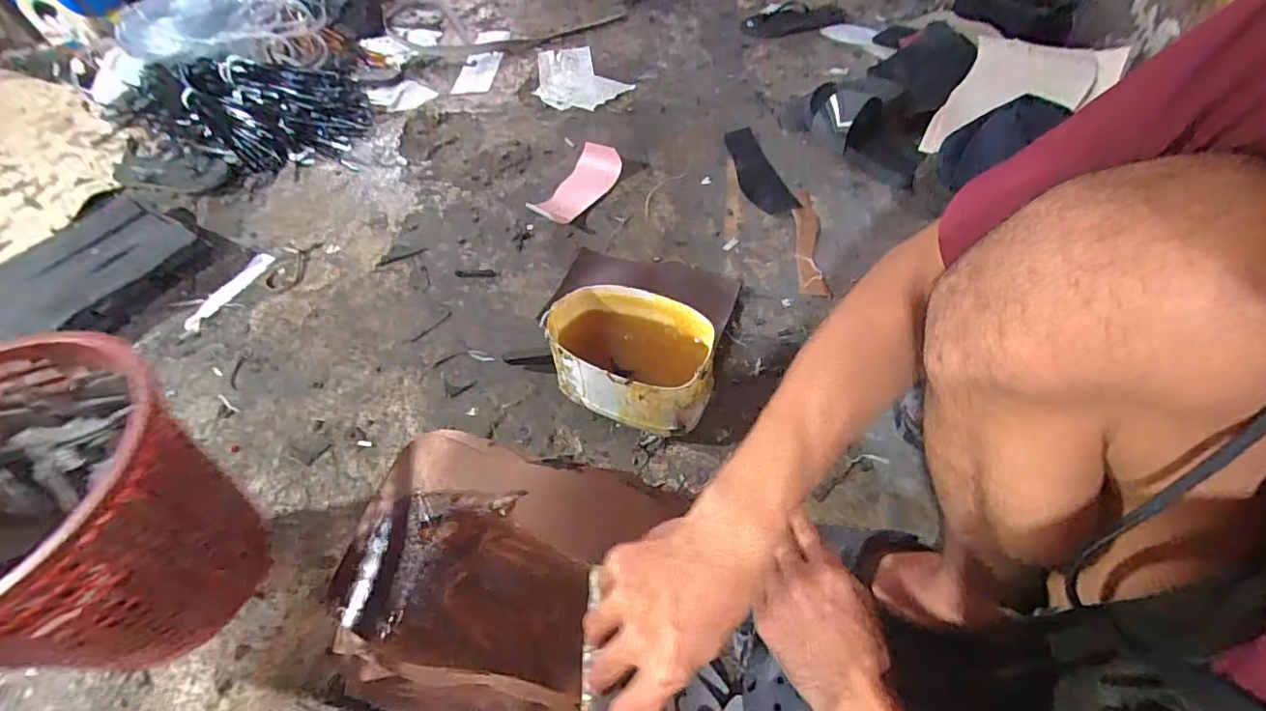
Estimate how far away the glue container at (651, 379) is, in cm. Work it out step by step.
Edge pixels: (545, 336), (716, 336)
Actual size: about 21.6 cm
Size in the image = 716 - 545 = 171 px
Focal length: about 550 px
Depth = focal length * actual size / size in the image = 550 * 21.6 / 171 = 69.5 cm
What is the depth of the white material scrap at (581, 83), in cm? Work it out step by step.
Edge pixels: (538, 82), (635, 84)
Actual size: about 22.4 cm
Size in the image = sqrt((635 - 538)^2 + (84 - 82)^2) = 97 px
Depth = focal length * actual size / size in the image = 550 * 22.4 / 97 = 127.0 cm
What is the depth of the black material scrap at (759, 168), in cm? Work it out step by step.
Edge pixels: (727, 132), (783, 215)
Actual size: about 18.4 cm
Size in the image = sqrt((783 - 727)^2 + (215 - 132)^2) = 100 px
Depth = focal length * actual size / size in the image = 550 * 18.4 / 100 = 101.2 cm
